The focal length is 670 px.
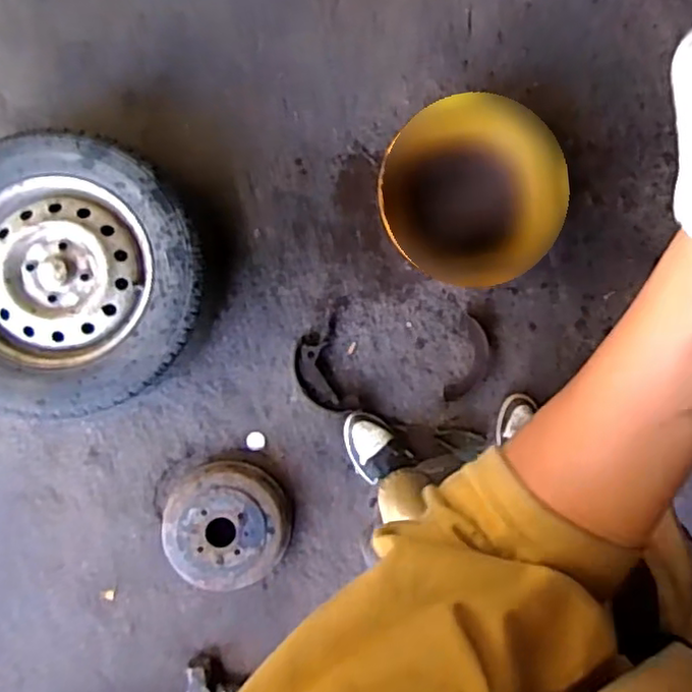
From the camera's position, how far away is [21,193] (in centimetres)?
132.3

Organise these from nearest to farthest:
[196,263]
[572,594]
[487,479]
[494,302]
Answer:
1. [572,594]
2. [487,479]
3. [196,263]
4. [494,302]

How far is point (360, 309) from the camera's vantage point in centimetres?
145.1

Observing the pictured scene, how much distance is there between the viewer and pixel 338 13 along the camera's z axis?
1.462 m

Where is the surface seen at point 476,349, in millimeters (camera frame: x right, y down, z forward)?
(283, 6, 1414)

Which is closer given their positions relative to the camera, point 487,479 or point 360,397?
point 487,479

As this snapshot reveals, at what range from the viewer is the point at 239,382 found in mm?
1487

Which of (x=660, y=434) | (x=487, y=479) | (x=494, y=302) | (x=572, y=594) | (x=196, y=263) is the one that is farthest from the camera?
(x=494, y=302)

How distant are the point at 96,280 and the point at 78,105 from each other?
42.9cm

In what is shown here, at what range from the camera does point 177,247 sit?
1293 millimetres

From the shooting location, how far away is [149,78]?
149.7 centimetres

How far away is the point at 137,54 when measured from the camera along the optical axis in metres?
1.497

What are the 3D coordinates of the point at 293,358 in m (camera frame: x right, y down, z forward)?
(-0.107, 0.025, 1.440)

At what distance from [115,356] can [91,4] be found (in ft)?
2.597

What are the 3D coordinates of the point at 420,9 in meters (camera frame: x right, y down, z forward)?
(0.168, -0.750, 1.452)

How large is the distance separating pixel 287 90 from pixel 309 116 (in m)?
0.079

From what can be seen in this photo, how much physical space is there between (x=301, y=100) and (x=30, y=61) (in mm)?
589

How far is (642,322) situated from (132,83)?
147.5 centimetres

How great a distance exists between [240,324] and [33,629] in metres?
0.756

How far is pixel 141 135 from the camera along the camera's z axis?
1.487 metres

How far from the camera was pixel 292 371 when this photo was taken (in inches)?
57.04

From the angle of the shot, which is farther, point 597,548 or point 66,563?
point 66,563
